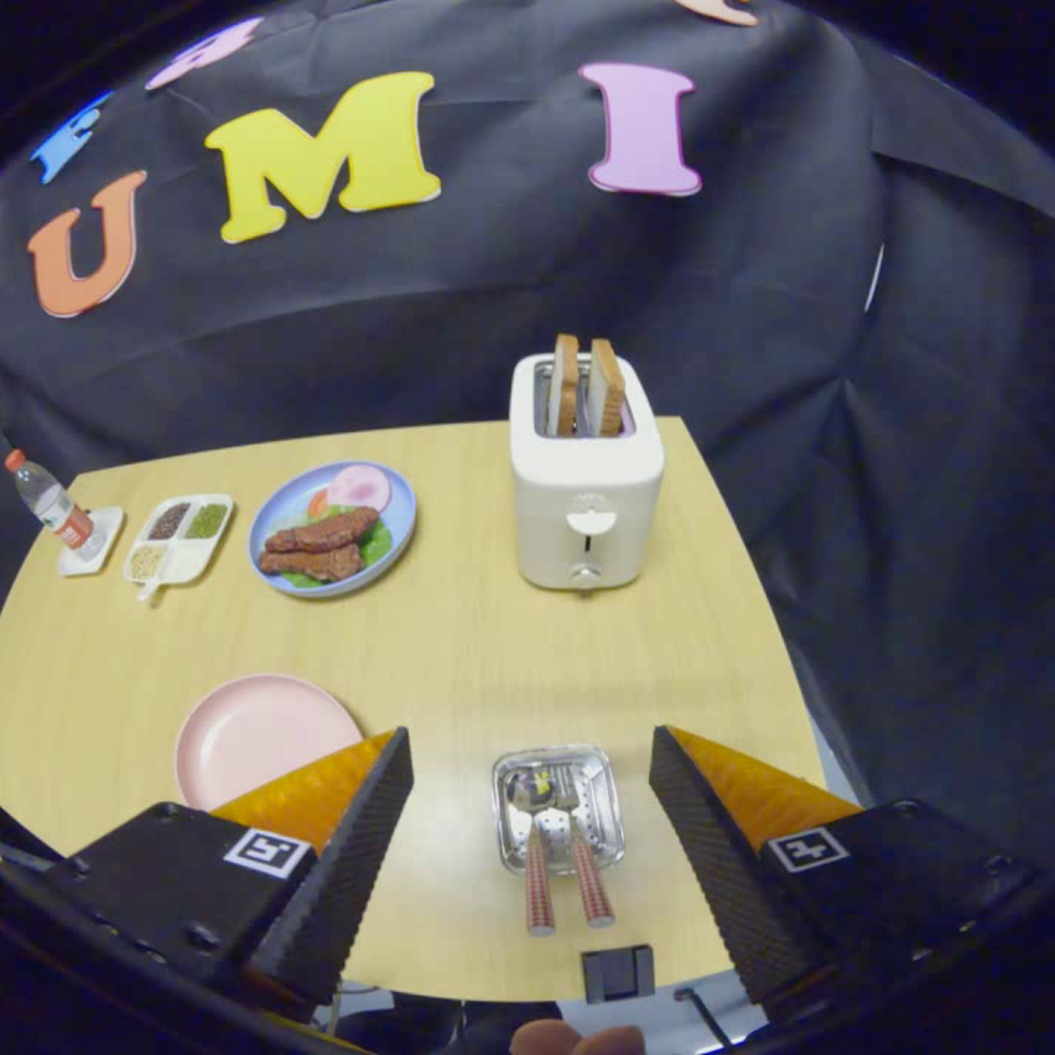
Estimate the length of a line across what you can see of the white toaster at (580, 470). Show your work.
Real span ≈ 11.3 cm
Opposite edges: (513, 474), (663, 467)
Span in the image = √((663 - 513)² + (474 - 467)²) = 150 px
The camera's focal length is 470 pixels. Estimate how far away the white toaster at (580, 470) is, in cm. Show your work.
Depth = focal length × real span / span in the image = 470 × 11.3 / 150 = 35.4 cm
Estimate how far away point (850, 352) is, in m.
0.62
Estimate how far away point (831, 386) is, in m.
0.68
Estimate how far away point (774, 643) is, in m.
0.40
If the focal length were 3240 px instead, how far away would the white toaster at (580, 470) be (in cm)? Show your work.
Depth = focal length × real span / span in the image = 3240 × 11.3 / 150 = 244.1 cm
